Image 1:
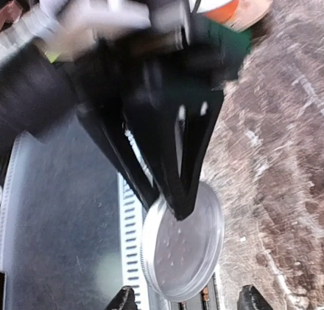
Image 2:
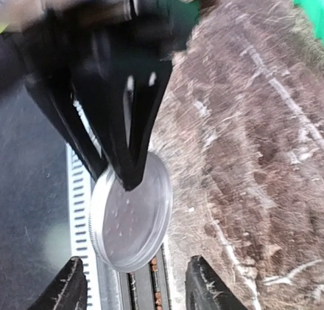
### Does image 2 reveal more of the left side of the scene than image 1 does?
no

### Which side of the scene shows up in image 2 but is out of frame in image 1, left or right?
right

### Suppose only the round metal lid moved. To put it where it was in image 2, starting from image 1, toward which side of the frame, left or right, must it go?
left

